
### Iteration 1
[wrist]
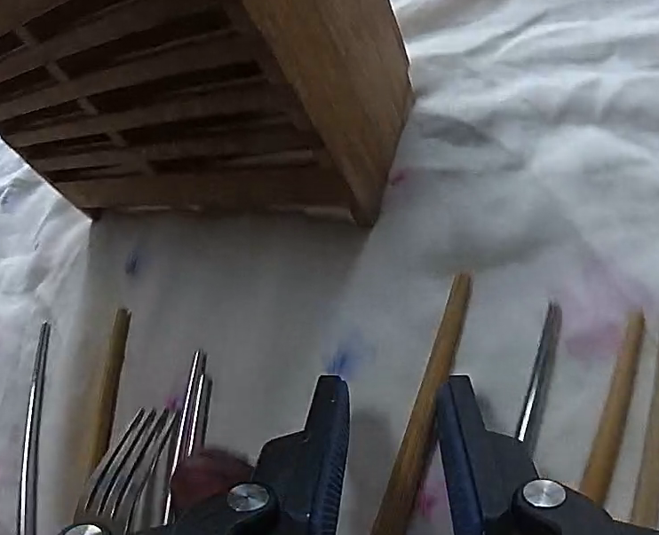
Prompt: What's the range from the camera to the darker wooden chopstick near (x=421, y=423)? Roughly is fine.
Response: 127 mm

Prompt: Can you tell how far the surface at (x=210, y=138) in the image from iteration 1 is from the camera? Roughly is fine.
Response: 151 mm

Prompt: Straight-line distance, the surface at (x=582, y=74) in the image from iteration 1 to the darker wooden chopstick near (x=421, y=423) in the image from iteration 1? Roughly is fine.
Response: 123 mm


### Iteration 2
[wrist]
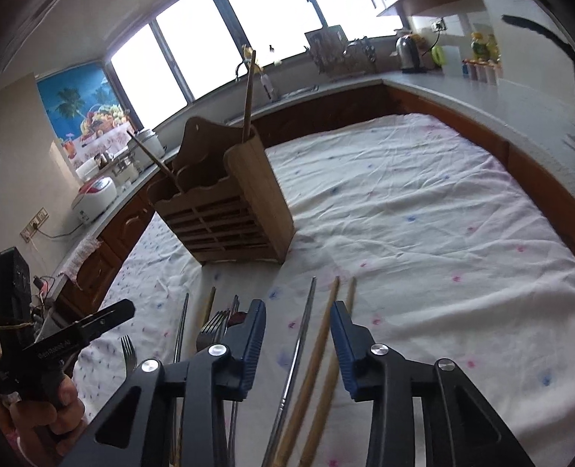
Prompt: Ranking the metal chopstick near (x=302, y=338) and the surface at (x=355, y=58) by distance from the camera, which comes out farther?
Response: the surface at (x=355, y=58)

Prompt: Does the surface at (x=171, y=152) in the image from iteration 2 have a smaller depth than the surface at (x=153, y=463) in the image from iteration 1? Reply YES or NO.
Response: NO

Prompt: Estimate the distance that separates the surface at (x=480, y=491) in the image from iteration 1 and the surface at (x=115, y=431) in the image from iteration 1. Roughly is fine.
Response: 128 mm

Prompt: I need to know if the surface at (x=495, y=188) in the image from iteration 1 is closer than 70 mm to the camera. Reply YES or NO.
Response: NO

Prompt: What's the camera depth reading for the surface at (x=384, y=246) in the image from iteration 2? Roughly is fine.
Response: 225 mm

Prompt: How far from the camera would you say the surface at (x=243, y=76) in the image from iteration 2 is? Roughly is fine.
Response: 1480 mm

